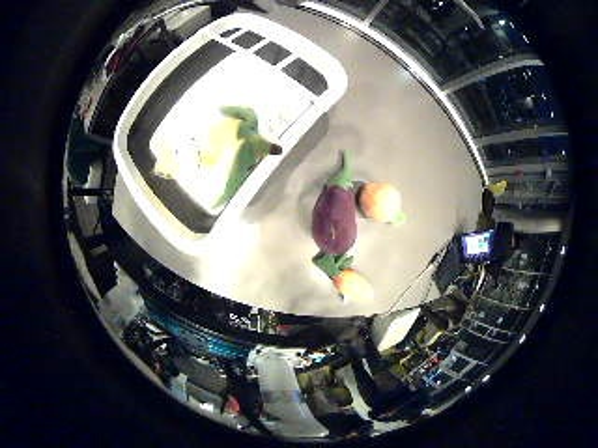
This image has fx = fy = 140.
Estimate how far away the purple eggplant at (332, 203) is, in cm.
25.4
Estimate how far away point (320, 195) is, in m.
0.294
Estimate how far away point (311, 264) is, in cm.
30.2
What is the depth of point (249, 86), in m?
0.207
